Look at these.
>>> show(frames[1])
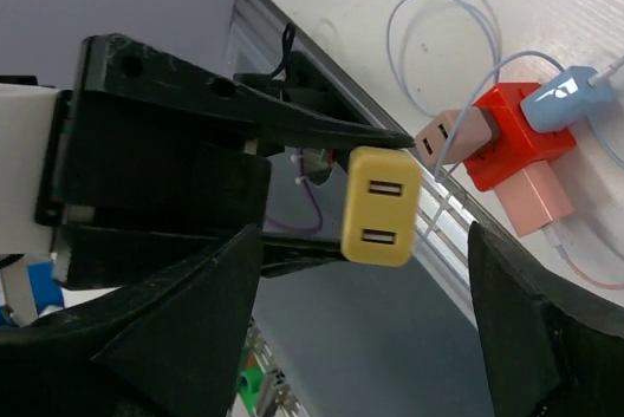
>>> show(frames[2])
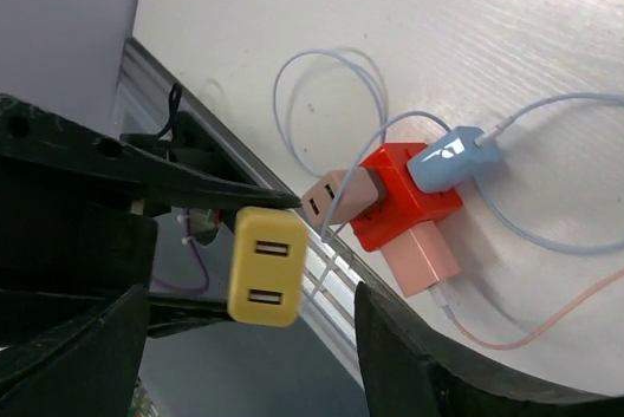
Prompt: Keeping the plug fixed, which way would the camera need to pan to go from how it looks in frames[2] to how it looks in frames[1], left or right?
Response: left

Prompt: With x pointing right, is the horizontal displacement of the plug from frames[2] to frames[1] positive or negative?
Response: positive

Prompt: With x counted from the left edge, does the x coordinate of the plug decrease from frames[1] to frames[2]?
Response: yes

